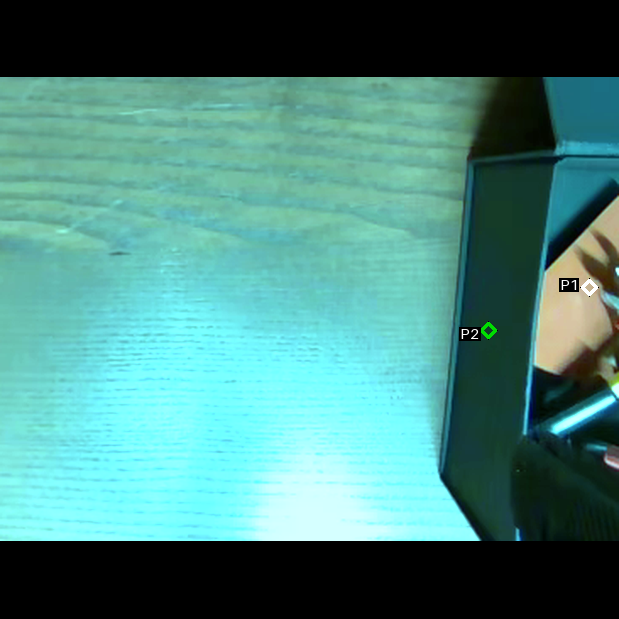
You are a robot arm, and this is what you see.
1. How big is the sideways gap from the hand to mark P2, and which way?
right by 11.5 centimetres
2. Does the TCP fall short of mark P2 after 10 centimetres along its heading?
yes
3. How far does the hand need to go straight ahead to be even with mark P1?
17.8 centimetres
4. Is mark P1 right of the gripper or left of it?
right
